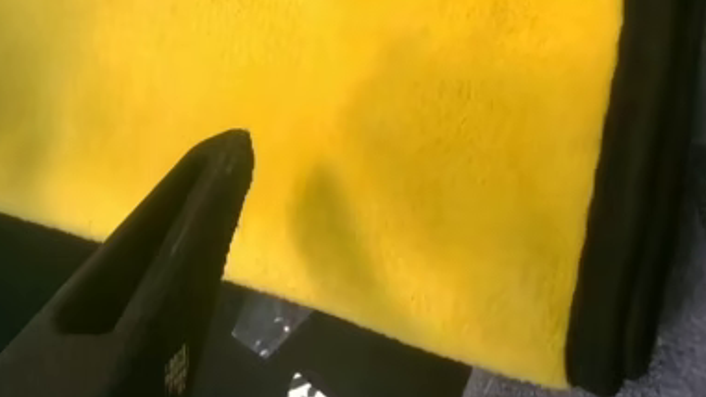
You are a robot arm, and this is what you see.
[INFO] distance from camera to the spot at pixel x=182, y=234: 95 mm
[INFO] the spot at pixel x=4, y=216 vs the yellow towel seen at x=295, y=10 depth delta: 70 mm
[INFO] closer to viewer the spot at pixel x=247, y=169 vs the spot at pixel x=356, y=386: the spot at pixel x=247, y=169
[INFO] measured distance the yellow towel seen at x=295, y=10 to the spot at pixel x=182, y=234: 80 mm
